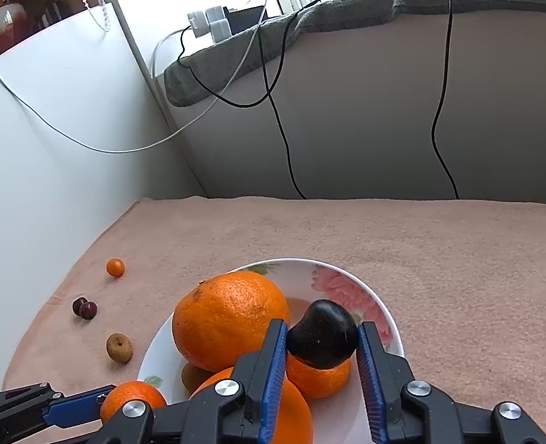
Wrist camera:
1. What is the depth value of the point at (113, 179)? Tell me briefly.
51 cm from the camera.
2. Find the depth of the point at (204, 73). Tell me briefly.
It's roughly 46 cm from the lens.
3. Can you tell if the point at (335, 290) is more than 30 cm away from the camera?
no
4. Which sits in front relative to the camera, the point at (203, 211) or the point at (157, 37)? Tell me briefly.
The point at (203, 211).
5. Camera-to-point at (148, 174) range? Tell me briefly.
Looks like 57 cm.
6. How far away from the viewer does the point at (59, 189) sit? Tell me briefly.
I'd say 42 cm.
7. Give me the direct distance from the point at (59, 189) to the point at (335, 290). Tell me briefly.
About 47 cm apart.
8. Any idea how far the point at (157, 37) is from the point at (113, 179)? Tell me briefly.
30 cm
